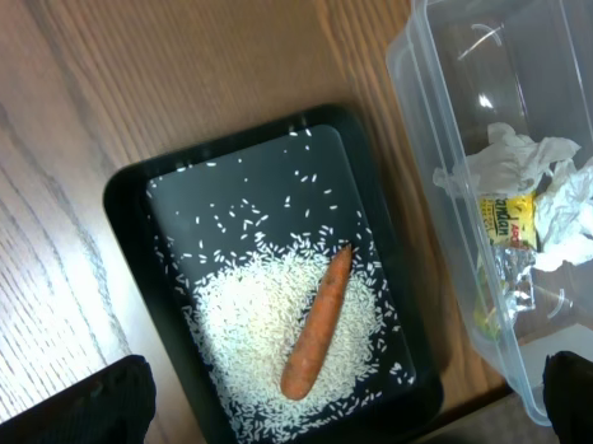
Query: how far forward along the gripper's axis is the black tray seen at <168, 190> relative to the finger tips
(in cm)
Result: Roughly 22.7 centimetres
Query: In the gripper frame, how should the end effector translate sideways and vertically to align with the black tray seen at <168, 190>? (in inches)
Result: 5.3 inches to the left, then 1.6 inches down
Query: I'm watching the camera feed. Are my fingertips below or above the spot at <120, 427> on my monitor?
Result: Above
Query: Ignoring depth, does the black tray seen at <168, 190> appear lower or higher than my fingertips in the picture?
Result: Higher
